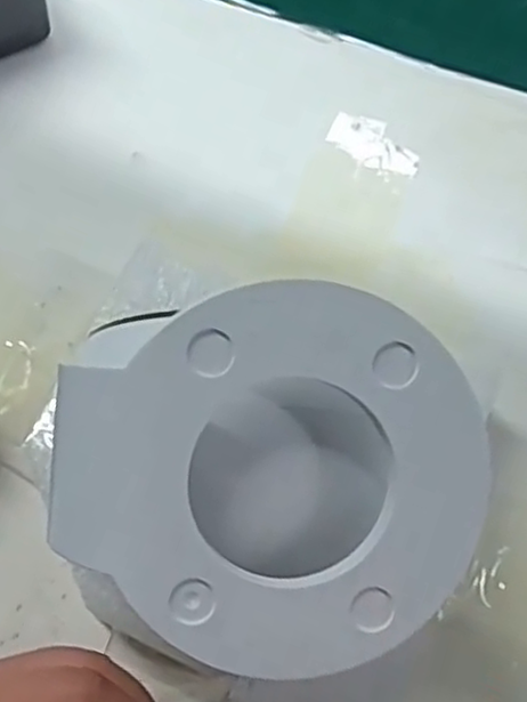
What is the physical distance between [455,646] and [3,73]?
1.083 feet

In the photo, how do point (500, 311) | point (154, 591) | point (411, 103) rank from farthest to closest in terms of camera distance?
1. point (411, 103)
2. point (500, 311)
3. point (154, 591)

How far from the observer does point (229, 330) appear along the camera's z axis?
17.7 centimetres

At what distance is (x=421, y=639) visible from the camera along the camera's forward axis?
286 mm

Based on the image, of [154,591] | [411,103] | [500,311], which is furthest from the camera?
[411,103]

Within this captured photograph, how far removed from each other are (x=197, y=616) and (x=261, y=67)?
0.987 feet

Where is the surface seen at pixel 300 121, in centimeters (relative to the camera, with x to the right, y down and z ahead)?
(1.6, -11.0, 38.7)

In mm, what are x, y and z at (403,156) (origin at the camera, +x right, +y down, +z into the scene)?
(64, -91, 386)

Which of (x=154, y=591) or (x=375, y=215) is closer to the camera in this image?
(x=154, y=591)

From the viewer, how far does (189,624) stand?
17.8cm

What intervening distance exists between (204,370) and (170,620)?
5.9 cm

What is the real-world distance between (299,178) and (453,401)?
0.680 ft

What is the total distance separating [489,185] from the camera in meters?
0.385

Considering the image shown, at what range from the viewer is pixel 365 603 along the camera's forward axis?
0.186 m

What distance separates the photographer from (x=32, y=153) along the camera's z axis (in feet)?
1.202

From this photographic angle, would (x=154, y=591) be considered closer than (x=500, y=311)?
Yes

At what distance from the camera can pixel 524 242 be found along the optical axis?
372 mm

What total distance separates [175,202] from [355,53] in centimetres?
12.7

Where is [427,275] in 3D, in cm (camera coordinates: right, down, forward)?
(7.0, -3.2, 35.6)

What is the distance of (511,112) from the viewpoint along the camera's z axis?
0.400 meters

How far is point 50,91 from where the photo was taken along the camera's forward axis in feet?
1.253

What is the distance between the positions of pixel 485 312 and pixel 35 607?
224 millimetres

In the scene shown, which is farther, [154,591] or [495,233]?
[495,233]
